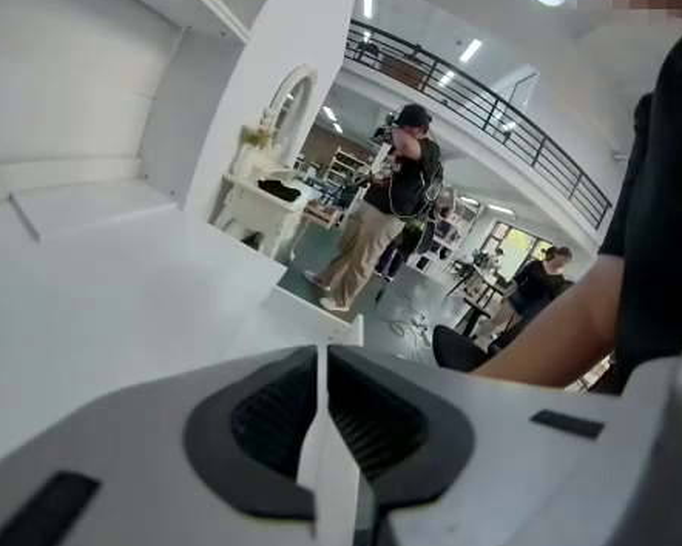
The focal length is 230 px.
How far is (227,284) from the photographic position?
0.463 m

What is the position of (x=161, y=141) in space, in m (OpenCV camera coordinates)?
(-0.524, -0.372, 0.495)

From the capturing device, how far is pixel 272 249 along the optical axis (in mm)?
1267

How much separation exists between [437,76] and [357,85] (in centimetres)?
155.7

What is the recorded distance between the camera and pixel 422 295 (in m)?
3.746

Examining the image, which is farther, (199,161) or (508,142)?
(508,142)

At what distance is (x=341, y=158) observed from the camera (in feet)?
15.459

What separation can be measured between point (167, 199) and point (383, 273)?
123.37 inches

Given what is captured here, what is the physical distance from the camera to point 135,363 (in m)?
0.233

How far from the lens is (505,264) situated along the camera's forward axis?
518.6 centimetres

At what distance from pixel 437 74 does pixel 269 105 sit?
3.992m

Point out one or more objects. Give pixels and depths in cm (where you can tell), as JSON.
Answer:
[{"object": "white dressing table", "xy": [266, 173], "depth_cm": 124.8}, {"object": "person", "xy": [389, 212]}]

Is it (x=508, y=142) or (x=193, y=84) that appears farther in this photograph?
(x=508, y=142)

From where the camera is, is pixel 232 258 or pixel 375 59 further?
pixel 375 59

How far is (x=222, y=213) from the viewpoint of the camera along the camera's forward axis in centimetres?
120.3

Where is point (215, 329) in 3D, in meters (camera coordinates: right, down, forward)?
(-0.208, 0.100, 0.359)

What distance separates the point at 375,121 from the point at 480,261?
385.1cm

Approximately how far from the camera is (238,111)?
0.868 metres
